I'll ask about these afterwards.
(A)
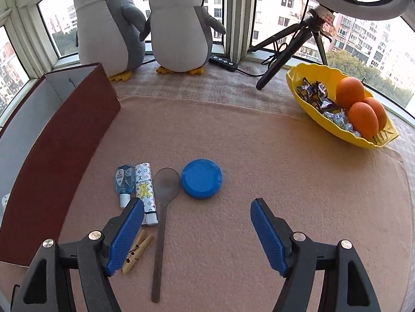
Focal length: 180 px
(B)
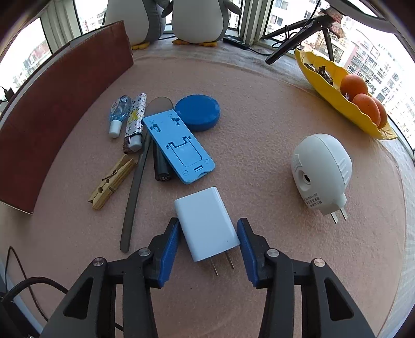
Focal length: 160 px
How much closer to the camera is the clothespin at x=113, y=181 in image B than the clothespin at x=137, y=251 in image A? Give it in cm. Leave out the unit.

4.1

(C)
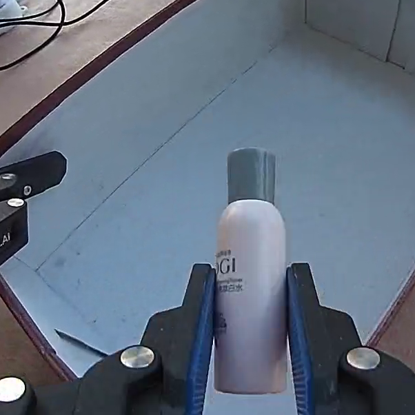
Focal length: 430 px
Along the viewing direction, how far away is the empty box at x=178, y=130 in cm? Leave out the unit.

30.4

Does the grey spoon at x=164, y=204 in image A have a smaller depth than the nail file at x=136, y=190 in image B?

No

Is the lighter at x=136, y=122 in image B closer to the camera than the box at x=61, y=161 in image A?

Yes

